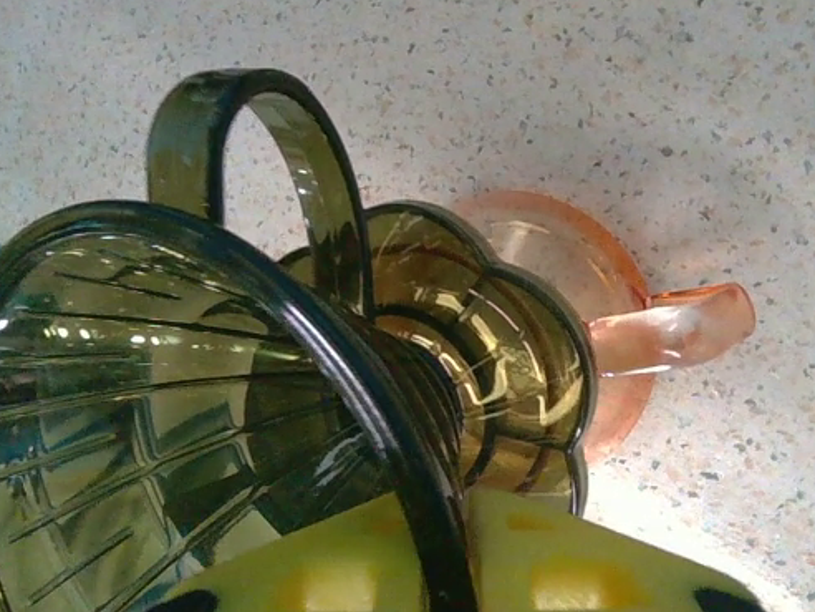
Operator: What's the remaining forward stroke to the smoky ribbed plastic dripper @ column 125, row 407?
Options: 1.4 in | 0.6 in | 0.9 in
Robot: 1.4 in
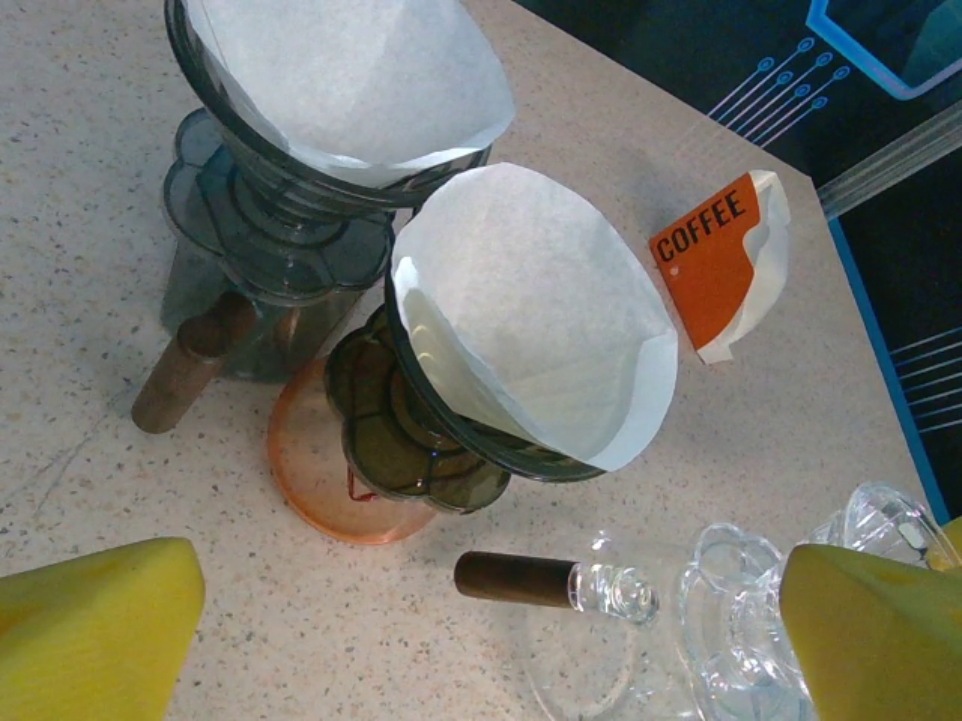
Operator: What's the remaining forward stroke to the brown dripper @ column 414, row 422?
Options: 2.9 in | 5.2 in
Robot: 5.2 in
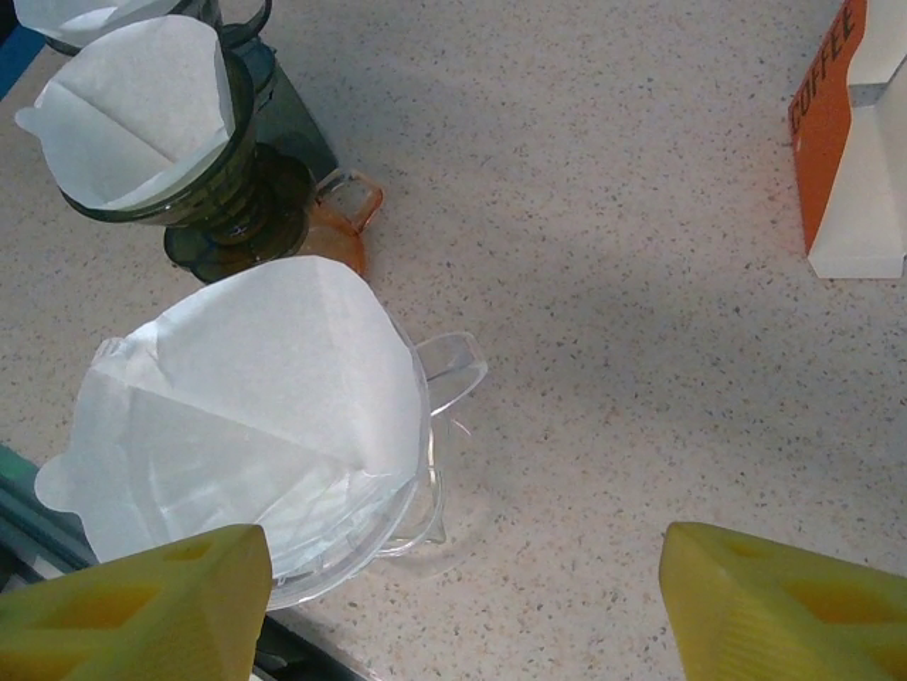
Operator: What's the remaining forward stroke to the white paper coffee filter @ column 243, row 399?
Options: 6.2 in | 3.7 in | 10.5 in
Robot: 3.7 in
